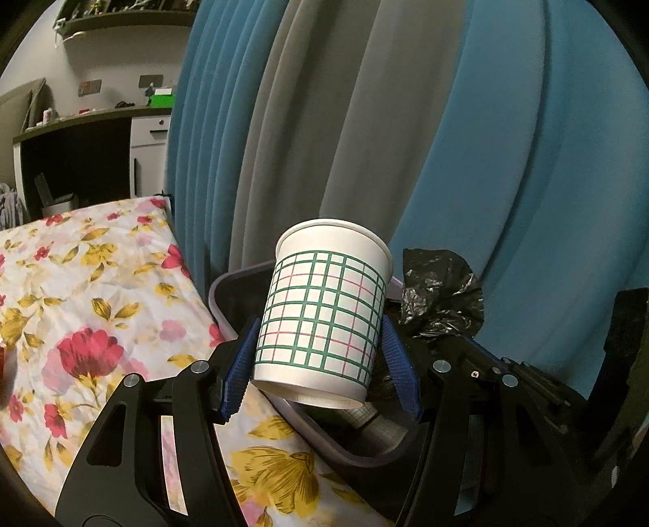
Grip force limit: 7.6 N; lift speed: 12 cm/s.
**Give the depth of the purple bin near [227, 292] relative to the camera. Answer in cm.**
24.0 cm

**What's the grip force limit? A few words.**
7.6 N

**How much further away from here is the point at [286, 89] than the point at [374, 258]? Answer in cm.**
17.5 cm

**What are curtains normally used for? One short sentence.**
They block light and give privacy.

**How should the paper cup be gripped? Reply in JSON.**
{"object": "paper cup", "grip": "light squeeze on both sides", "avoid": "crushing the thin wall"}

**nearer the camera? the green grid near [324, 312] or the point at [512, 137]**
the green grid near [324, 312]

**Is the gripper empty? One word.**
No

